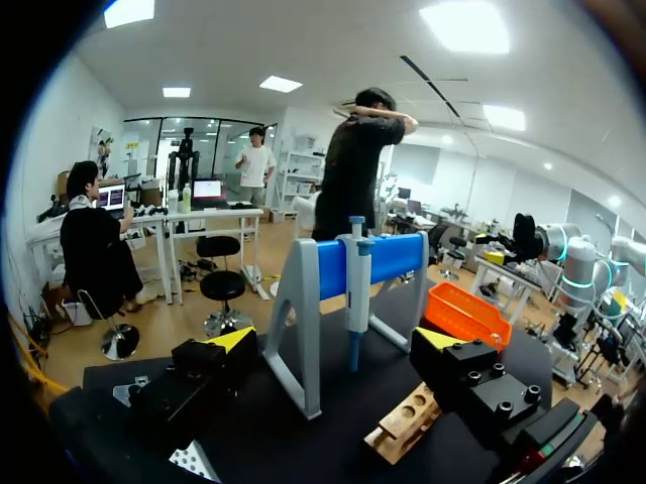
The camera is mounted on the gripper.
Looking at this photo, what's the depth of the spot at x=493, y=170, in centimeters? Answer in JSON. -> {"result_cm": 370}
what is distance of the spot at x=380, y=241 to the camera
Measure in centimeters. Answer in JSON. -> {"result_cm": 32}
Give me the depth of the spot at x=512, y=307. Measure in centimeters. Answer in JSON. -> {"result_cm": 221}
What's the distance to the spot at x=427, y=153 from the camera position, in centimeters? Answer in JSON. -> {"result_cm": 509}
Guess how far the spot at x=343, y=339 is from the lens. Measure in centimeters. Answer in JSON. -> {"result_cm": 47}
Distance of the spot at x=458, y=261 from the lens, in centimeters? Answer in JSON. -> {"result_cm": 317}
